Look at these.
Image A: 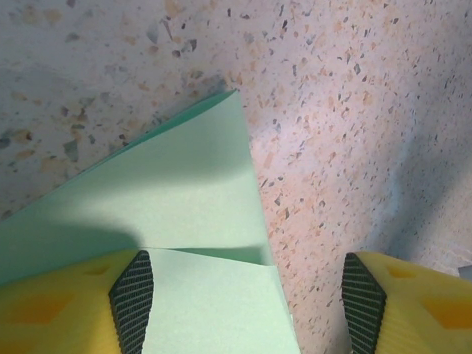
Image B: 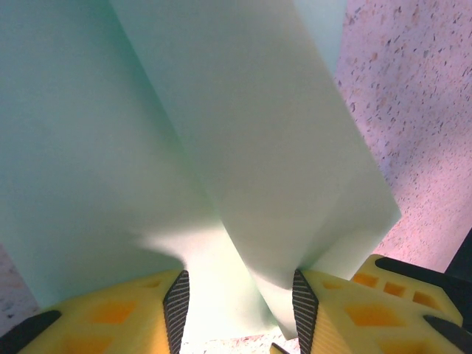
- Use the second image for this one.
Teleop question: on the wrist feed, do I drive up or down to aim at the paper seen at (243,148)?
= up
